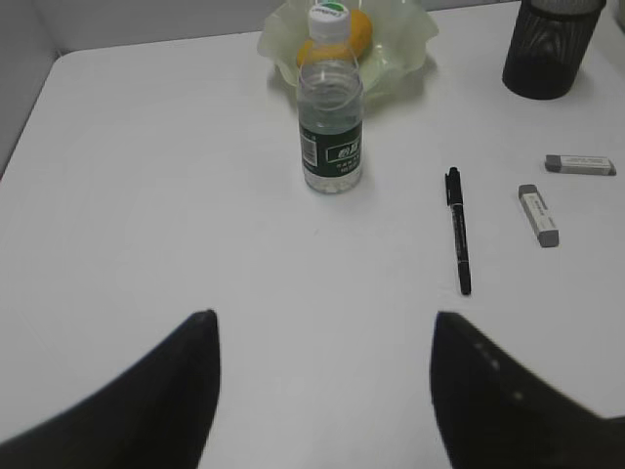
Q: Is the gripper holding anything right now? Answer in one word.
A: No
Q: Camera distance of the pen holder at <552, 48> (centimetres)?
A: 50.4 centimeters
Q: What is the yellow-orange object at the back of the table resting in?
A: It is resting in a pale green bowl with a wavy rim.
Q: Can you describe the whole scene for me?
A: A white tabletop holds a clear plastic bottle with a green label, a pale green bowl with a yellow-orange object in it, and a black mesh cup at the back. On the right lie a black pen and two small grey and white bar-shaped items. Two dark, blurry gripper fingers reach in from the bottom of the view.
